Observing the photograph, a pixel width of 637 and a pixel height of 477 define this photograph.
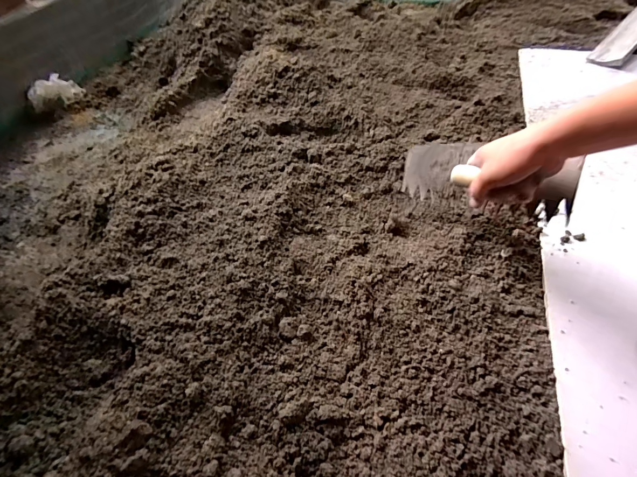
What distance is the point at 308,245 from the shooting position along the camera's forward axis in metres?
0.618

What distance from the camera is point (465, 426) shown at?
1.329 ft

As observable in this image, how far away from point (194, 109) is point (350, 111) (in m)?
0.506

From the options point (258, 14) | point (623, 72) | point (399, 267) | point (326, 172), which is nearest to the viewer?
point (399, 267)

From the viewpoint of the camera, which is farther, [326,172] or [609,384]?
[326,172]

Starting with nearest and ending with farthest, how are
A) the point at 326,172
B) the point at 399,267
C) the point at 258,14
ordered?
the point at 399,267, the point at 326,172, the point at 258,14

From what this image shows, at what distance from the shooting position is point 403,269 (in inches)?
22.09

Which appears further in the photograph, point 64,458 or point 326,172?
point 326,172

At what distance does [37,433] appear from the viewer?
1.464 feet

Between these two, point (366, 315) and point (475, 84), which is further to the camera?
point (475, 84)

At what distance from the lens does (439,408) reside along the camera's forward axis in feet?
1.399

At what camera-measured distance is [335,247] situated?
0.613 metres

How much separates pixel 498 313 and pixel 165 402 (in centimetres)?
47.5

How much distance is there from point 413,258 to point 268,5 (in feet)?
4.149

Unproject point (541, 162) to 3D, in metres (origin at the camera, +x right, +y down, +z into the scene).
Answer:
(0.250, -0.085, 0.386)

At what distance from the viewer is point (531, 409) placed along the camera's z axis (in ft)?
1.402

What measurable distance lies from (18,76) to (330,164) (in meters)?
1.169

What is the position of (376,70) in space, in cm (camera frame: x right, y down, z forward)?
(17.2, -49.3, 101.2)

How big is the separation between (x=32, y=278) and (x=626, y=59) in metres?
1.561

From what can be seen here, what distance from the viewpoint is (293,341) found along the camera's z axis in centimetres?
50.5

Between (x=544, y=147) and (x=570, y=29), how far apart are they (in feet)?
3.705

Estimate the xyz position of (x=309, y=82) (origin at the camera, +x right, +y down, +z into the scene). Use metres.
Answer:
(-0.026, -0.424, 0.938)

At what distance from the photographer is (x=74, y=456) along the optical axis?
0.407 meters
